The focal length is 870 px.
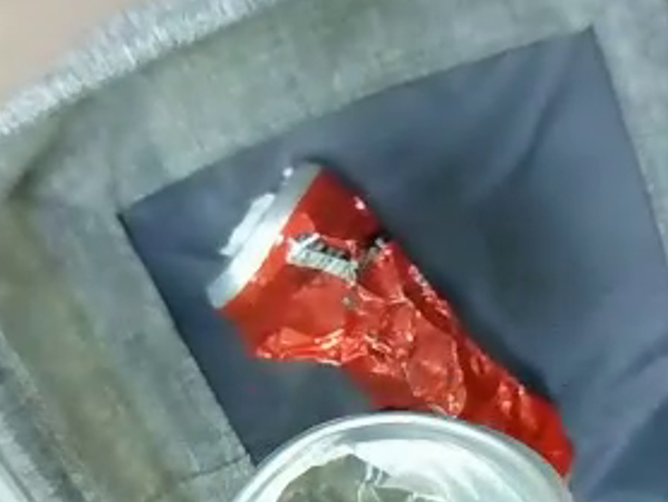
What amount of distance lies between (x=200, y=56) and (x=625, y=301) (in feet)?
0.51

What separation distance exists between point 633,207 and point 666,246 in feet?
0.06

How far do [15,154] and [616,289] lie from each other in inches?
7.48

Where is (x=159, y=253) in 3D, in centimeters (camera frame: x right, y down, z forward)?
(-5.7, 0.0, 28.1)

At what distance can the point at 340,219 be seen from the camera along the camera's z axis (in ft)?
0.77

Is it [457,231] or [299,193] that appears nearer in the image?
[299,193]

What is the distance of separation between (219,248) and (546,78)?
4.55 inches

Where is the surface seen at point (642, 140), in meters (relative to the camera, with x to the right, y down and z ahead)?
(0.094, -0.036, 0.256)

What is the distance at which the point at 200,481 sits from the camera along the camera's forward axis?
303 mm

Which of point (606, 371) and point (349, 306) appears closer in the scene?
point (349, 306)

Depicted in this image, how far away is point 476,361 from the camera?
251mm

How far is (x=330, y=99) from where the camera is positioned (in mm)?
262

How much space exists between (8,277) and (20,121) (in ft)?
0.23

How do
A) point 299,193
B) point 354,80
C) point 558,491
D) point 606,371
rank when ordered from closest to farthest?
1. point 558,491
2. point 299,193
3. point 354,80
4. point 606,371

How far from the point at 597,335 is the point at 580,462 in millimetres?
51

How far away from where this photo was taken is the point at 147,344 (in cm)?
28.9

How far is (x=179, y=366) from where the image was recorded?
29.2cm

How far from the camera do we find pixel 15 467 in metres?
0.23

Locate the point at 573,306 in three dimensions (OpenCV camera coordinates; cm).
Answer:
(7.9, 1.7, 27.9)

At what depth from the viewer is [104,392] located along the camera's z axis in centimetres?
28.0

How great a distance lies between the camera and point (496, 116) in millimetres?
260

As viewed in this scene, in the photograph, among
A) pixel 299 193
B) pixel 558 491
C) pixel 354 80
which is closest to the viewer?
pixel 558 491

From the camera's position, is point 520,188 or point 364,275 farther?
point 520,188
